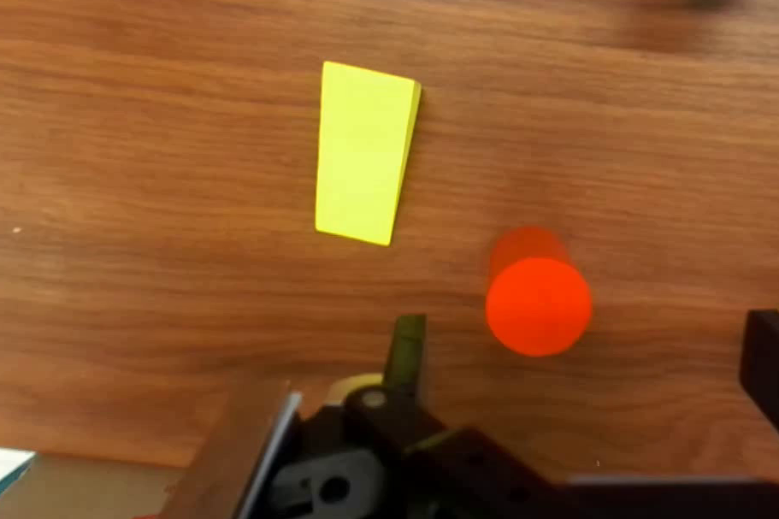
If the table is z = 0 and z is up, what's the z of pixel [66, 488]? It's 15 mm up.
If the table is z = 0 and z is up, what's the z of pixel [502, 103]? Its height is 0 mm.
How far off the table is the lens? The camera is at 240 mm.
